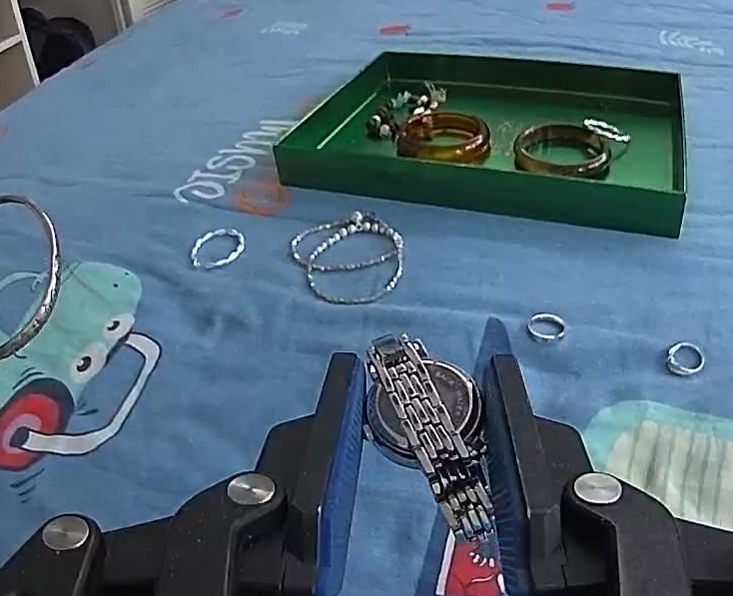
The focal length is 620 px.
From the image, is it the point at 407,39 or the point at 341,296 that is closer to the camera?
the point at 341,296

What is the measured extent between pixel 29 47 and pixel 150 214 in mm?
1214

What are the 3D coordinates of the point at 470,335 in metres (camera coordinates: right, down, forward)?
(0.056, 0.021, 0.329)

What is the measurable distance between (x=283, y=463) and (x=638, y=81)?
1.788 ft

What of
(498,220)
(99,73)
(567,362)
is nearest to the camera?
(567,362)

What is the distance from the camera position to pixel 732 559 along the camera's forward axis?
63 millimetres

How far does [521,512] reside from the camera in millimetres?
72

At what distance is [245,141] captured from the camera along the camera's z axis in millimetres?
556

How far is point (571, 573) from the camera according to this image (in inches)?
2.60

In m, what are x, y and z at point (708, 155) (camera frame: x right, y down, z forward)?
(0.277, -0.110, 0.434)

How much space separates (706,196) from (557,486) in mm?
397

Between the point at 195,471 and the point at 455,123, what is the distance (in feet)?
1.16

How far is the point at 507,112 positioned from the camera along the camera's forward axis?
529 millimetres

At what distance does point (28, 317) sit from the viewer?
1.345ft

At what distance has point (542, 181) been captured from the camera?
381mm

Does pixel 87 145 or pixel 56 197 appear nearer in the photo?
pixel 56 197

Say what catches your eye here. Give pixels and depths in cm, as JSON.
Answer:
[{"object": "silver watch", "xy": [429, 413], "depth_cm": 10.9}]

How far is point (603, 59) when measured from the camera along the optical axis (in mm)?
624
